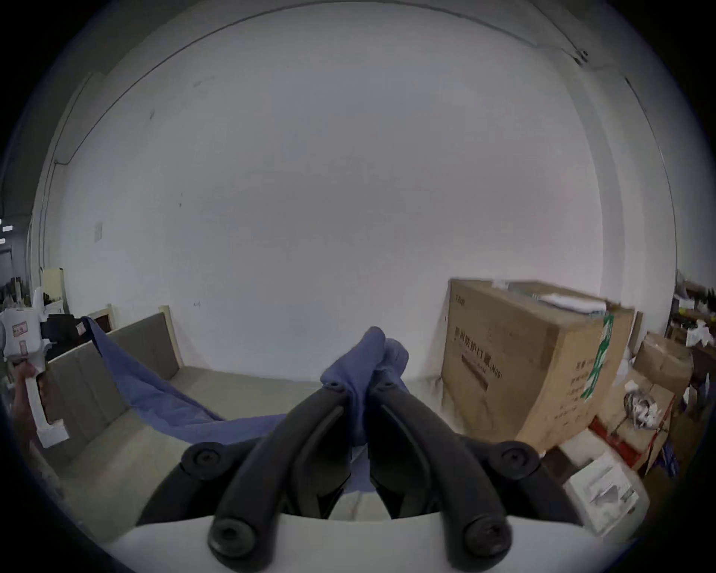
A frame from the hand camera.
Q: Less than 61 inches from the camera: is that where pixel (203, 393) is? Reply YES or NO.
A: YES.
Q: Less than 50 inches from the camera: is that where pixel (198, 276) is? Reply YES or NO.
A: YES.
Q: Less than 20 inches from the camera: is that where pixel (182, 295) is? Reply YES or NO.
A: NO.
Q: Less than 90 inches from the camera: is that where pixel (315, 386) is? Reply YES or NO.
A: YES.
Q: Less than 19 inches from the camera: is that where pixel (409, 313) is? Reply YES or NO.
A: NO.
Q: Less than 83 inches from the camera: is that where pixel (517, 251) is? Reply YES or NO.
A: YES.
